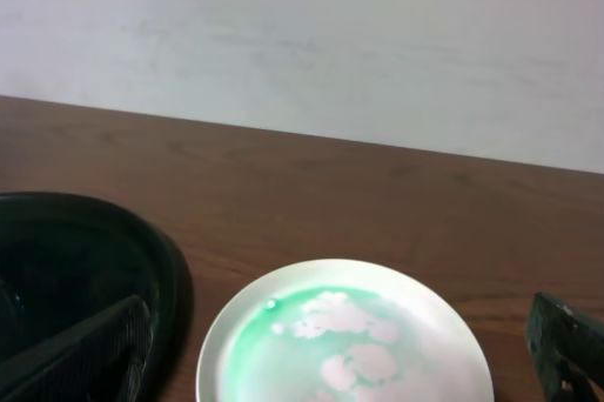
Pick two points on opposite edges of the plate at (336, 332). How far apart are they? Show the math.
True size ≈ 18.2 cm
Edges: (209, 330), (469, 330)
Apparent size = 469 − 209 = 260 px
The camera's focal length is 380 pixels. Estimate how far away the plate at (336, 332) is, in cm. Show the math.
Depth = focal length × true size ÷ apparent size = 380 × 18.2 ÷ 260 = 26.6 cm
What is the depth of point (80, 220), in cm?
38.5
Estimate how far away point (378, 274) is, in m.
0.317
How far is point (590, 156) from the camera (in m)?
0.566
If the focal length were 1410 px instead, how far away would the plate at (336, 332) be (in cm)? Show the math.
Depth = focal length × true size ÷ apparent size = 1410 × 18.2 ÷ 260 = 98.7 cm
